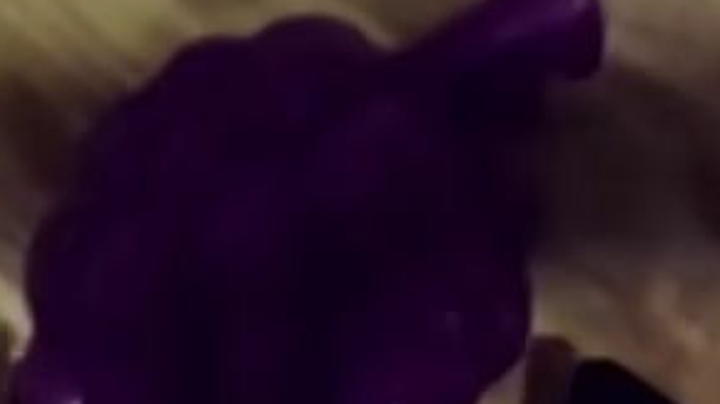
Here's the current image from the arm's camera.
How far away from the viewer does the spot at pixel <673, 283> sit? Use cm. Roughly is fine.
Approximately 16 cm.
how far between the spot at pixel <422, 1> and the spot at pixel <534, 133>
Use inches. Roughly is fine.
It's about 1 in.
